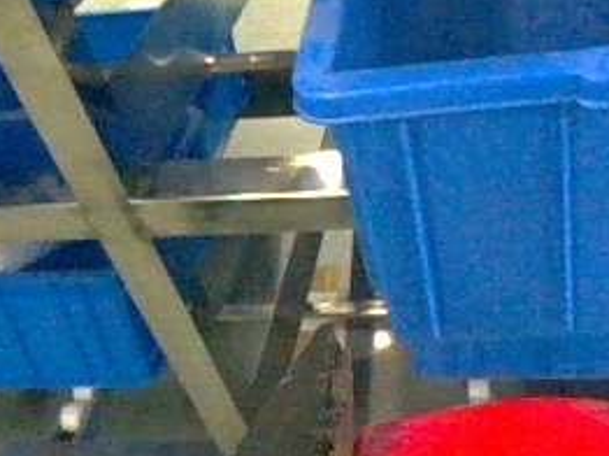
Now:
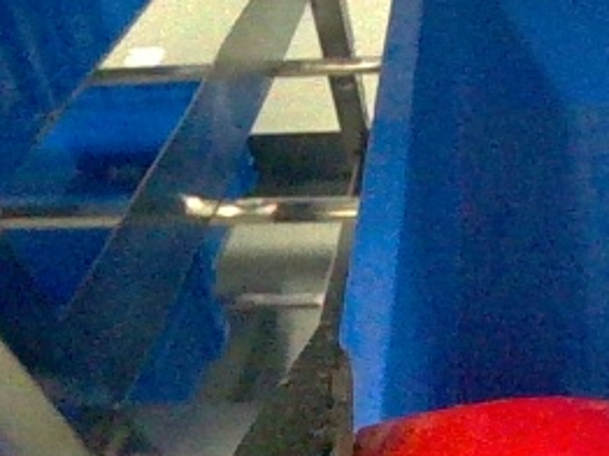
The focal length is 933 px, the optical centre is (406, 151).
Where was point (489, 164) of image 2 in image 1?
[441, 2]
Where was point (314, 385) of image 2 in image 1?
on the gripper
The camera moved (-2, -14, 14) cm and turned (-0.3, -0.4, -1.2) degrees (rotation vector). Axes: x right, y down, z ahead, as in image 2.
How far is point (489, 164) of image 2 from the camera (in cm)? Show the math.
Match in image 1: (441, 2)
Lens distortion: small
With the camera's turn undone = (441, 2) rotated by (0.3, 0.4, 1.2) degrees = (451, -2)
Shift in y = -2 − 164 = -166 px
Pixels from centre = -2 − 151 = -153 px
Depth = (focal length × move down − pixels from centre × move ahead) ÷ shift = (933 × (-14) − (-153) × 14) ÷ (-166) = (-13062 − (-2142)) ÷ (-166) = -10920 ÷ (-166) = 65.8 cm
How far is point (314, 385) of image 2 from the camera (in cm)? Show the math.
Match in image 1: it moves with the camera, so can't triangulate
Estimated depth ≈ 8.0 cm
